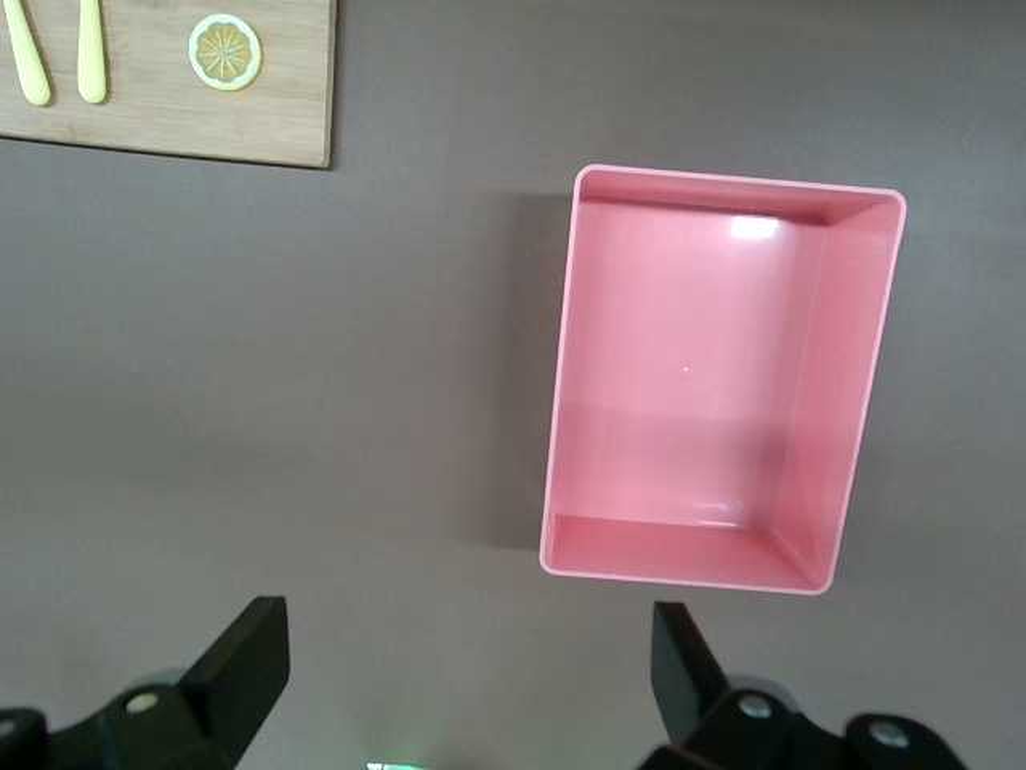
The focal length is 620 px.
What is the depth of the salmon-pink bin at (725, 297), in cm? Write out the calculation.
Actual size ≈ 25.5 cm
Opposite edges: (558, 367), (868, 395)
Apparent size = √((868 - 558)² + (395 - 367)²) = 311 px
Distance = focal length × actual size / apparent size = 620 × 25.5 / 311 = 50.8 cm
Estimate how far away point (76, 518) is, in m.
0.617
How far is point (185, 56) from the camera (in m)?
0.522
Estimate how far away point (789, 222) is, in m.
0.545
